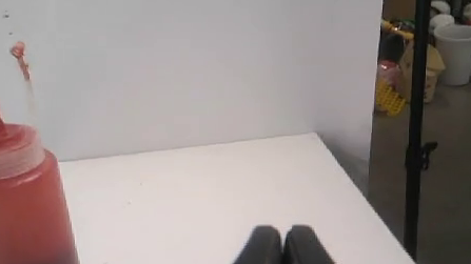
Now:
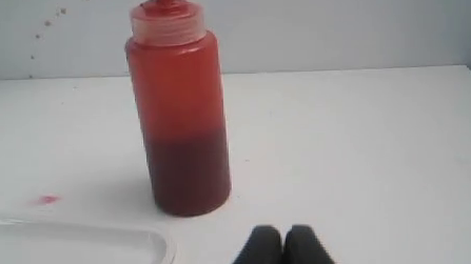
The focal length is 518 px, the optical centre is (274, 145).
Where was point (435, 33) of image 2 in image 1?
[285, 107]
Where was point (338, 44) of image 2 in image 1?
[196, 123]
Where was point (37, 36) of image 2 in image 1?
out of view
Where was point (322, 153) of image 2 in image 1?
[184, 245]
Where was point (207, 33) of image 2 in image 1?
[45, 155]
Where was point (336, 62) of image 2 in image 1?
[195, 139]
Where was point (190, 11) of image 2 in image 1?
[25, 139]
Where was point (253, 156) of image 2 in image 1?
[112, 257]
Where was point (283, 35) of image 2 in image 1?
[140, 117]
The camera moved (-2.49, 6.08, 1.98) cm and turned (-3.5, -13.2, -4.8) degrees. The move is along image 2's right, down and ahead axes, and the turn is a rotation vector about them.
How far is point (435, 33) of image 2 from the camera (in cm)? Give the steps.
In image 1: (285, 107)
Lens distortion: small
Without the rotation = (285, 107) rotated by (3.5, 13.2, 4.8) degrees = (412, 79)
Disparity in y = 79 - 33 = 46 px
Pixels from centre = 79 - 145 = -66 px
Depth = (focal length * move down - pixels from centre * move ahead) / disparity = (518 * 6.08 - (-66) * 1.98) / 46 = (3149.44 - (-130.68)) / 46 = 3280.12 / 46 = 71.3 cm
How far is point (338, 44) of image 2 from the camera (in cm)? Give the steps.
In image 1: (196, 123)
Lens distortion: small
Without the rotation = (196, 123) rotated by (3.5, 13.2, 4.8) degrees = (319, 90)
Disparity in y = 90 - 44 = 46 px
Pixels from centre = 90 - 145 = -55 px
Depth = (focal length * move down - pixels from centre * move ahead) / disparity = (518 * 6.08 - (-55) * 1.98) / 46 = (3149.44 - (-108.9)) / 46 = 3258.34 / 46 = 70.8 cm
